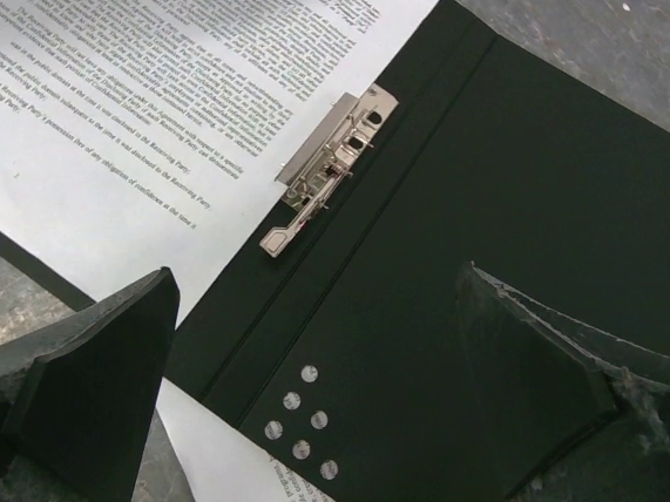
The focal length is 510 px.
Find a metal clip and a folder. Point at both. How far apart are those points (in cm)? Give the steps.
Metal clip: at (322, 162), depth ≈ 27.4 cm
Folder: at (512, 178), depth ≈ 31.1 cm
Offset in the image plane ≈ 11.7 cm
Depth offset = 31.1 - 27.4 = 3.7 cm
Straight-line distance = sqrt(offset in the image plane^2 + depth offset^2) = sqrt(11.7^2 + 3.7^2) = 12.3 cm
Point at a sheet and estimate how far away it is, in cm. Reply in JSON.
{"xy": [101, 79], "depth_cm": 26.7}
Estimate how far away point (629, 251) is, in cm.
30.6
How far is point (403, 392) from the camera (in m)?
0.248
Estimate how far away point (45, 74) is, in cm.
26.0
